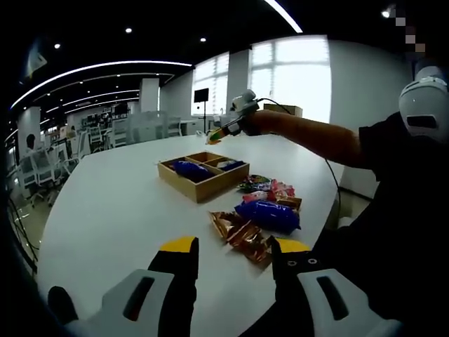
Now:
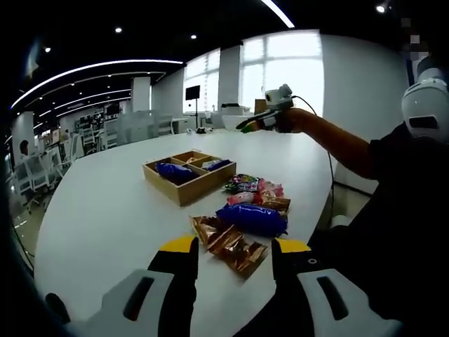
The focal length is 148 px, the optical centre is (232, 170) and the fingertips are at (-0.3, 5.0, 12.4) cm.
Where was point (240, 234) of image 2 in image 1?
[257, 228]
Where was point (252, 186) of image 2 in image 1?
[266, 186]
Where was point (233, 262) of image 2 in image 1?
[252, 253]
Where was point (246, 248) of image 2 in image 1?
[263, 241]
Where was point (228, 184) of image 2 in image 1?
[242, 184]
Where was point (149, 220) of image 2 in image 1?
[166, 215]
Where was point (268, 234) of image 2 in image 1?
[283, 229]
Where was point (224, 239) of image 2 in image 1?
[243, 233]
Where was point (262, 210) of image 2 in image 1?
[278, 207]
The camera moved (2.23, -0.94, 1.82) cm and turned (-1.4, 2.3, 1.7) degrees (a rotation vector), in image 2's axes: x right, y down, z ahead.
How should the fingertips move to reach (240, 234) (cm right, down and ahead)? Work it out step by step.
In image 1: (257, 228)
Lens distortion: too large to triangulate
Estimated depth ≈ 20.5 cm
Right of the camera ≈ 1.1 cm
Down from the camera ≈ 9.5 cm
Offset = (right, down, depth) - fingertips = (1.1, 9.5, 20.5) - (-0.3, 5.0, 12.4) = (1.4, 4.5, 8.1) cm
Between the fingers? no
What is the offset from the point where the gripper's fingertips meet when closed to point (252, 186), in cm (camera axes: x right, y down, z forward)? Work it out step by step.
In image 1: (266, 186)
Lens distortion: small
Without the rotation = (266, 186) rotated by (1.4, -2.3, -1.7) degrees = (260, 181)
Disparity in x = 260 - 252 = 8 px, too small to triangulate
Estimated depth ≈ 34.0 cm
Right of the camera = (x - centre x) · depth / focal length = (252 - 232) · 34.0 / 148 = 4.6 cm
Down from the camera = (y - centre y) · depth / focal length = (186 - 170) · 34.0 / 148 = 3.7 cm
Offset = (right, down, depth) - fingertips = (4.6, 3.7, 34.0) - (-0.3, 5.0, 12.4) = (4.9, -1.3, 21.6) cm
Between the fingers? no
